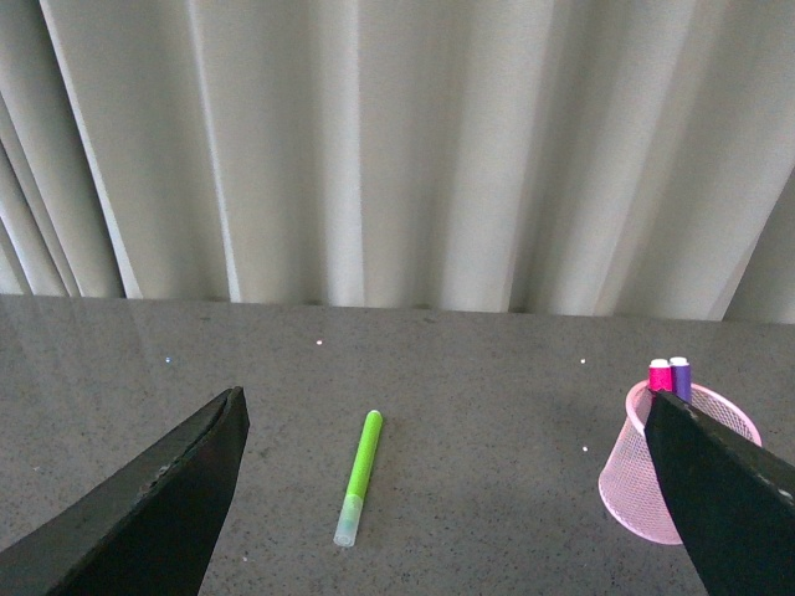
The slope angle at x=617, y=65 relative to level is 84°.
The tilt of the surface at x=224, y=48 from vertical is 4°.
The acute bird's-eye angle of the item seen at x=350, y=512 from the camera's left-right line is 81°.
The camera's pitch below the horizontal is 30°.
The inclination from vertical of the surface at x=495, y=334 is 90°.
